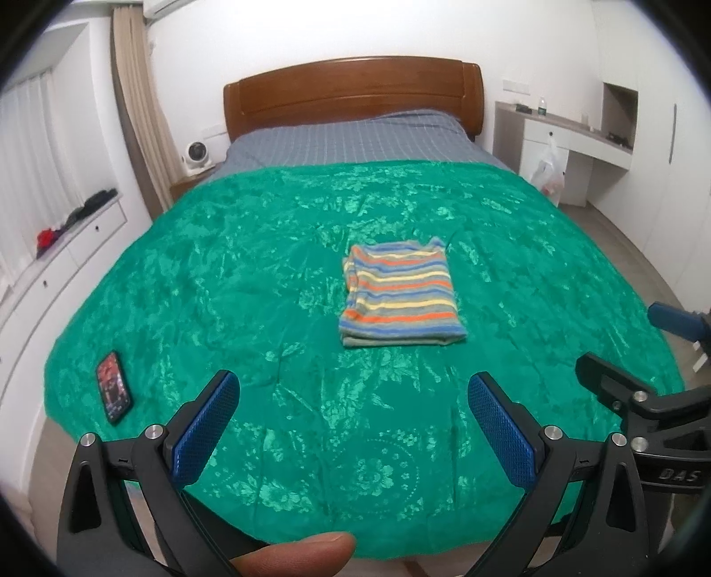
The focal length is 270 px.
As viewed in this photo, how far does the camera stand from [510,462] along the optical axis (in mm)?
67

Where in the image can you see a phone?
[114, 387]

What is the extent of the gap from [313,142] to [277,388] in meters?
1.413

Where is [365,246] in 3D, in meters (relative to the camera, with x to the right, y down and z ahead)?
(0.027, -0.100, 0.565)

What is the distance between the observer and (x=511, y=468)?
2.57 inches

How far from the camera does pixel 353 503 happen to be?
0.802 feet

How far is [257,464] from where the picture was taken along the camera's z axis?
27.8 cm

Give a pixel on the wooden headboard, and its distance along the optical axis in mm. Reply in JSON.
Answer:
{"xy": [355, 89], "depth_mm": 1447}

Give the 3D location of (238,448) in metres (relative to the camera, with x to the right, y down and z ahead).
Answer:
(-0.146, 0.199, 0.289)

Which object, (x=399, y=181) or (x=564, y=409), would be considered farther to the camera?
(x=399, y=181)

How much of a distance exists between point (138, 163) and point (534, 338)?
2.575 m

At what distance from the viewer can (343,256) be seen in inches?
22.19

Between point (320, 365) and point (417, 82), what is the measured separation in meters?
1.888

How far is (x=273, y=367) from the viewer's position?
37.6 cm

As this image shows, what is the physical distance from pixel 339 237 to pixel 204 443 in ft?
1.894

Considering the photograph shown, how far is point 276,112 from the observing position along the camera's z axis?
5.044 feet

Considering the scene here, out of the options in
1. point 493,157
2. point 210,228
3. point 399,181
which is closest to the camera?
point 210,228

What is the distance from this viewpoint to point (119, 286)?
57.1cm

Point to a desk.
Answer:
(573, 132)

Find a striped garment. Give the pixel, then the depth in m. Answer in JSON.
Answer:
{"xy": [400, 294], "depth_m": 0.440}

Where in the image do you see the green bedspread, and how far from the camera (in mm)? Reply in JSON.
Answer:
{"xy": [266, 275], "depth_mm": 536}

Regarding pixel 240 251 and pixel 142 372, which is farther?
pixel 240 251
